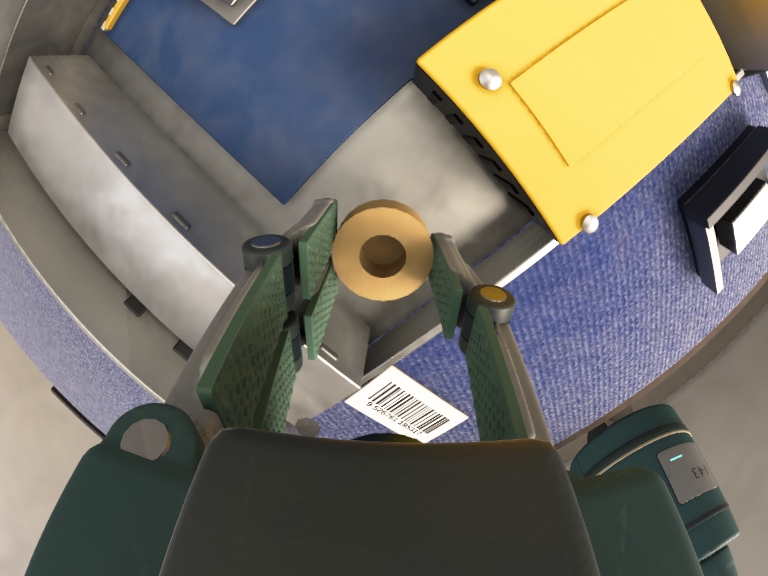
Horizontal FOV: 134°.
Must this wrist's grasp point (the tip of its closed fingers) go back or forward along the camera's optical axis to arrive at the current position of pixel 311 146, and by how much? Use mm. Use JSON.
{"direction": "forward", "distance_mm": 61}

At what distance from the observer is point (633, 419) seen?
1.564 ft

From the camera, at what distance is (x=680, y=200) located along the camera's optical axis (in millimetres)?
241

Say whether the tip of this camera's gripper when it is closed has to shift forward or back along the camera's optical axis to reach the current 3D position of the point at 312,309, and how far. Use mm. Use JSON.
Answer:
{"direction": "back", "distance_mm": 33}

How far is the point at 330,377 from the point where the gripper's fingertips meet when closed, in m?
0.115

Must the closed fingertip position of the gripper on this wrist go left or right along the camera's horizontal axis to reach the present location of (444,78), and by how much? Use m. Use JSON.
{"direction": "right", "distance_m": 0.032}

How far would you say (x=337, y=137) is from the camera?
23.2cm

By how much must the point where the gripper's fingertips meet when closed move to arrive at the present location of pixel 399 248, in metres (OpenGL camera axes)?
(0.010, 0.012, -0.020)

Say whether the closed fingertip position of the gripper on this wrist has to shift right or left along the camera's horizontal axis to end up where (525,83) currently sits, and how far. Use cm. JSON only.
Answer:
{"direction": "right", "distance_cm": 7.6}

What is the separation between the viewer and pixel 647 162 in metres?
0.150

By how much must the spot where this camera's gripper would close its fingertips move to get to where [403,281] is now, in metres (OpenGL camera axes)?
(0.012, -0.008, -0.010)

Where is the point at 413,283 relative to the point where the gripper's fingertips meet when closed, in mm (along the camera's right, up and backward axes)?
(18, -9, -11)

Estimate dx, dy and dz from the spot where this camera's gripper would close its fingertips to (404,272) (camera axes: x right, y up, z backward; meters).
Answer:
(0.012, -0.003, -0.008)

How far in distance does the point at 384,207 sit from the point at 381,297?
54mm

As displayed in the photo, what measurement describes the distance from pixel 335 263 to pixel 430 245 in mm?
53

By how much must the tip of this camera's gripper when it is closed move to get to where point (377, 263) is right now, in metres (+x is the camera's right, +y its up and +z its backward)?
(-0.003, 0.004, -0.025)

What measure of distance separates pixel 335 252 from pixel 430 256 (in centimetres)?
5.2

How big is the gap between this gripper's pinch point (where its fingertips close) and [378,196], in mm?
108

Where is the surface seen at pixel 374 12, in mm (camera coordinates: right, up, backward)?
(-7, 204, -182)

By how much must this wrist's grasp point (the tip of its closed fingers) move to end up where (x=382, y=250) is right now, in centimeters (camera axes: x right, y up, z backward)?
(0.0, 1.1, -2.1)
